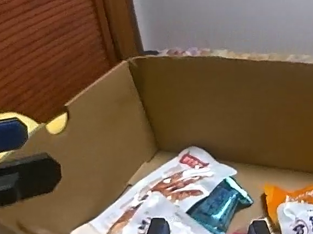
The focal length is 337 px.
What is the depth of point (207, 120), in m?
0.366
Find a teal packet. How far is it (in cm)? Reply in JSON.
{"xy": [219, 206], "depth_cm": 30.9}
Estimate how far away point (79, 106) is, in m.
0.304
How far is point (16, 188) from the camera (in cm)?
12.9
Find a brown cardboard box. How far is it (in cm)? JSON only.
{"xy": [270, 67], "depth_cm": 30.5}
